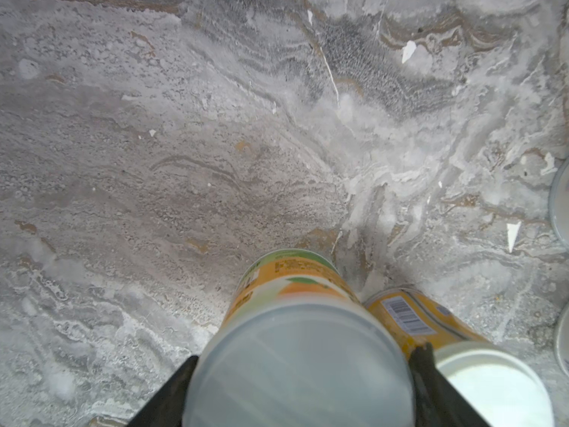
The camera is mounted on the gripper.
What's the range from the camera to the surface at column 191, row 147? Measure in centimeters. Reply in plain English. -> In camera coordinates, the surface at column 191, row 147 has a depth of 15.6 centimeters.
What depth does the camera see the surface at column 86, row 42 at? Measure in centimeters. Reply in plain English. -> The surface at column 86, row 42 sits 15.2 centimeters from the camera.
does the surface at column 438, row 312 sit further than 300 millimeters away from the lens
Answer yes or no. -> no
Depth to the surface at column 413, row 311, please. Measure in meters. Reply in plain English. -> The distance from the camera to the surface at column 413, row 311 is 0.134 meters.
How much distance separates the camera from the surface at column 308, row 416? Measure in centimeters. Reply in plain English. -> The surface at column 308, row 416 is at a depth of 7.2 centimeters.
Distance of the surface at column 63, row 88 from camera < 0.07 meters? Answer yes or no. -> no
